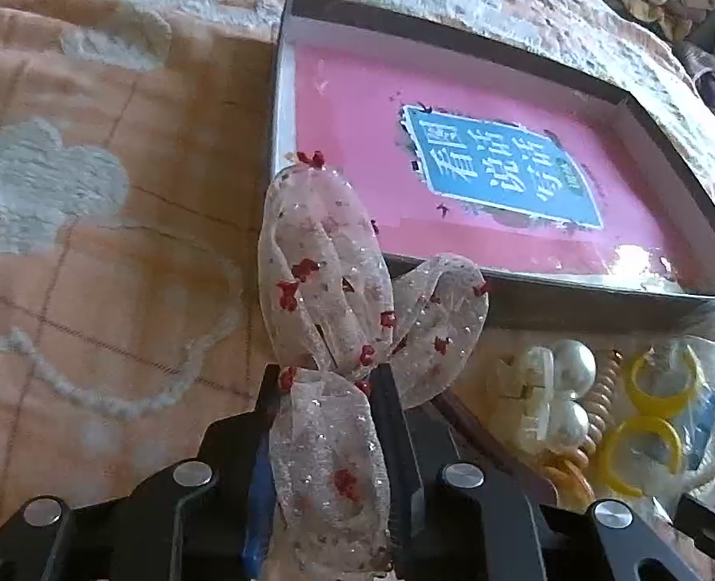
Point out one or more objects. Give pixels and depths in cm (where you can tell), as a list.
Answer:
- open box (282, 91)
- pink book (486, 162): 26.9 cm

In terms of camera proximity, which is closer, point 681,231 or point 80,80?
point 80,80

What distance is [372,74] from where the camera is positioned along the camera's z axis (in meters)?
0.300

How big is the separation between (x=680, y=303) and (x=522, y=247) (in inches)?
3.41

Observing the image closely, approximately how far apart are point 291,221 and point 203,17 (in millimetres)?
264

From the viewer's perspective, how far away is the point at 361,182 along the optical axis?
9.14 inches

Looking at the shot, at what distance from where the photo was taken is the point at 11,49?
0.726 feet

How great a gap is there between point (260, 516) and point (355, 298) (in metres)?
0.060

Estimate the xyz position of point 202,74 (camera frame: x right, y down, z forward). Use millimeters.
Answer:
(-87, -122, 250)

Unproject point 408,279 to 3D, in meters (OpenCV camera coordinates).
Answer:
(0.014, -0.003, 0.138)

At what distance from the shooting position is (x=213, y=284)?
0.583 ft

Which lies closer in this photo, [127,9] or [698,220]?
[127,9]

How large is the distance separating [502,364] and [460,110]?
0.186m

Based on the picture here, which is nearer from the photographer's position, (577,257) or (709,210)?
(577,257)

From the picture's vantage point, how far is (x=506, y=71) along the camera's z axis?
0.337m

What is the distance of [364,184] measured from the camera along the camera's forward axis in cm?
23.2

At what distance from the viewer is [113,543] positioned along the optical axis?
64 millimetres

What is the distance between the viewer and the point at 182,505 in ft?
0.226
